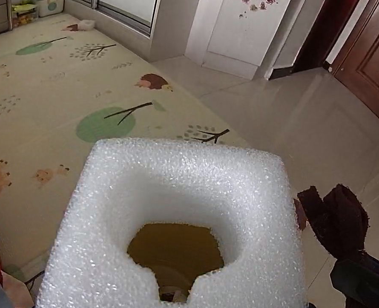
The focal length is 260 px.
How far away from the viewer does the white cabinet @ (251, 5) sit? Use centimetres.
104.7 cm
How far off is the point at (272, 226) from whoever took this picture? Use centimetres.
8.5 cm
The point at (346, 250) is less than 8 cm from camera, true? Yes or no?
No
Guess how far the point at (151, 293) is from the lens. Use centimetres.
6.3 cm
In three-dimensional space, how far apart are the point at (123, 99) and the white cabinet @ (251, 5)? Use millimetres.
719 mm
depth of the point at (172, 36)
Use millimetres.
1202 mm
